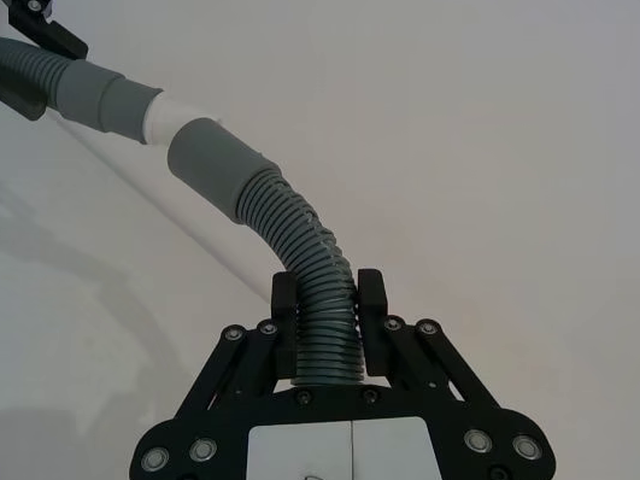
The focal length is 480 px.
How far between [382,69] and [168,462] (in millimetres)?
335

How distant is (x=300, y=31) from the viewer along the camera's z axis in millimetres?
385

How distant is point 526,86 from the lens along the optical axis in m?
0.340

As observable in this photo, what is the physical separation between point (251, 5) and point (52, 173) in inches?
9.68

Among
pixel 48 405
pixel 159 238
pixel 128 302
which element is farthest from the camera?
pixel 159 238

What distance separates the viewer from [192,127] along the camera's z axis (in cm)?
18.2

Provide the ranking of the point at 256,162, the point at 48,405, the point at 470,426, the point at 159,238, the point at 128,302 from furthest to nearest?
the point at 159,238
the point at 128,302
the point at 48,405
the point at 256,162
the point at 470,426

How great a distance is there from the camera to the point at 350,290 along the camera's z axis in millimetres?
158

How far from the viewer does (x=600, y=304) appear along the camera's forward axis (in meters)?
0.338

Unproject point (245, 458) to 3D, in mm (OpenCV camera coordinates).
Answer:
(-16, 46, 99)

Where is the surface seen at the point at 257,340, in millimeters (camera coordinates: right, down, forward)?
(-19, 31, 144)

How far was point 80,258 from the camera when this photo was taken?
386 mm

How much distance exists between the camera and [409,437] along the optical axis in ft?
0.334

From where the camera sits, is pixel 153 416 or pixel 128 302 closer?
pixel 153 416

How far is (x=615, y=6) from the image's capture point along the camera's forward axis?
12.67 inches

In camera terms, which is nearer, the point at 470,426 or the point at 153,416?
the point at 470,426

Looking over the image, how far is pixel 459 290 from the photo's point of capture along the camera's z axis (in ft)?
1.247

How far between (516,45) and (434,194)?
0.121m

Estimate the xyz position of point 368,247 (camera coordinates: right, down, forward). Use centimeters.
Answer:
(4.1, 0.7, 40.6)

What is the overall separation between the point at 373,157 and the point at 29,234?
288mm

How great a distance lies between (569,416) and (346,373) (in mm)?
297

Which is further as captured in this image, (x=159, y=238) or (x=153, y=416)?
(x=159, y=238)

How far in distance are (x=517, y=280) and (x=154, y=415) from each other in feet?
0.906
